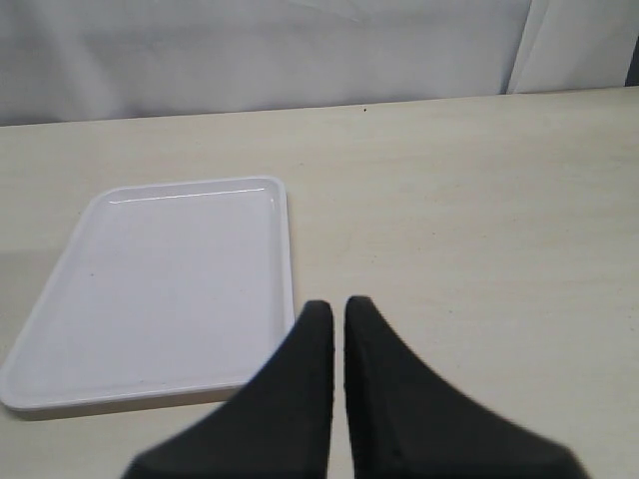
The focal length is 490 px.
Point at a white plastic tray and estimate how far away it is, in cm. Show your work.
Location: (167, 296)
Opposite edges: (37, 303), (290, 277)
Span in pixels = sqrt((290 - 37)^2 + (303 - 277)^2) = 254 px
Actual span ≈ 19.6 cm
Distance = focal length * actual span / span in pixels = 490 * 19.6 / 254 = 37.8 cm
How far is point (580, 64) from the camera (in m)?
0.649
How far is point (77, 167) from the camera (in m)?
0.578
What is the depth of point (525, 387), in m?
0.312
